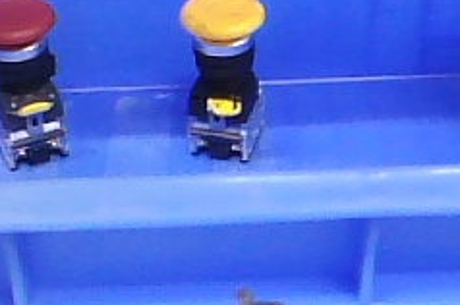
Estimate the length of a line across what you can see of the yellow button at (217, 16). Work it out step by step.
Actual span ≈ 3.8 cm
Edges: (180, 16), (265, 16)
Span in pixels = 265 - 180 = 85 px
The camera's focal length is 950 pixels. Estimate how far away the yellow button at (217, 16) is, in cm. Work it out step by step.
Depth = focal length · actual span / span in pixels = 950 · 3.8 / 85 = 42.5 cm
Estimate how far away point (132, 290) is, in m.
0.19
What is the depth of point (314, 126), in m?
0.49
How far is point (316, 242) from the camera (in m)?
0.18
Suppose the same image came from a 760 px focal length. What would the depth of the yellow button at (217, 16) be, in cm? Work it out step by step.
Depth = focal length · actual span / span in pixels = 760 · 3.8 / 85 = 34.0 cm
